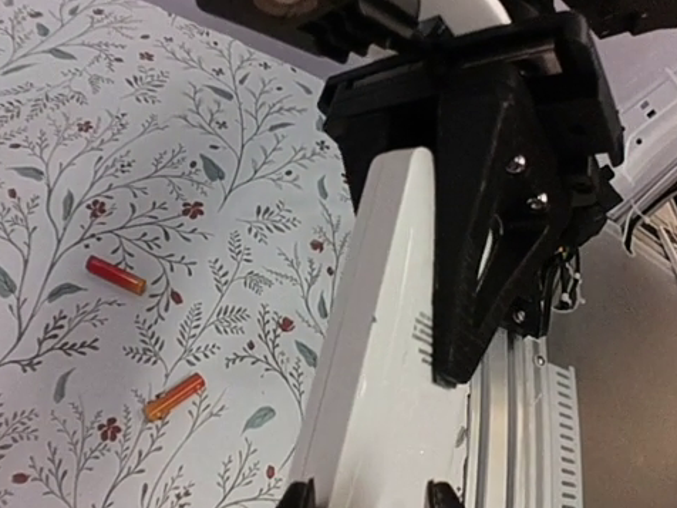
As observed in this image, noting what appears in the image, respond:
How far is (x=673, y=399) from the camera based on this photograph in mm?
482

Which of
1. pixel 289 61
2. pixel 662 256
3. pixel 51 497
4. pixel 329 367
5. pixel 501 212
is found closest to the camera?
pixel 329 367

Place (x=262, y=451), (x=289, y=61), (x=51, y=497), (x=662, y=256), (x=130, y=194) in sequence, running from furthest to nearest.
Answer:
(x=662, y=256) > (x=289, y=61) > (x=130, y=194) > (x=262, y=451) > (x=51, y=497)

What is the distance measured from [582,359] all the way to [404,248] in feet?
1.38

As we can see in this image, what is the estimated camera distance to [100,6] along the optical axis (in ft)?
1.54

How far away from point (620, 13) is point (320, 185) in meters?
0.30

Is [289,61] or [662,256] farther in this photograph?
[662,256]

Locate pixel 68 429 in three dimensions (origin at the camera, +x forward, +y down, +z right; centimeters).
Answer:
(23.9, 10.0, -15.6)

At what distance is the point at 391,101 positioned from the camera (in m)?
0.15

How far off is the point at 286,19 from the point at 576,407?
17.10 inches

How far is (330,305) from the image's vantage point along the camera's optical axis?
0.37 m

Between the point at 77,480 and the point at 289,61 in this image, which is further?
the point at 289,61

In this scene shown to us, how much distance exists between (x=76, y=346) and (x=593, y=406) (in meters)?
0.45

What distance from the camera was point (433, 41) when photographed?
145 millimetres

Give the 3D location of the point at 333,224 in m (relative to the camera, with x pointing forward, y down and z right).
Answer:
(0.419, -0.026, -0.004)

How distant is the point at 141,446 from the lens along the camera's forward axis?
252 mm

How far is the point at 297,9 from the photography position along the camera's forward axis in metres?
0.10

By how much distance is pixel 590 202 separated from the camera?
0.16 meters

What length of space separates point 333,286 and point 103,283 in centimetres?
17.3

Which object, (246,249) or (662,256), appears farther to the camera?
(662,256)

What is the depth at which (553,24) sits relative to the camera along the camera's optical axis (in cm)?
12.0

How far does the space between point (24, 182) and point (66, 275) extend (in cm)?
9.0

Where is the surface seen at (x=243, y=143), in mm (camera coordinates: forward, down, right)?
(433, -101, -87)
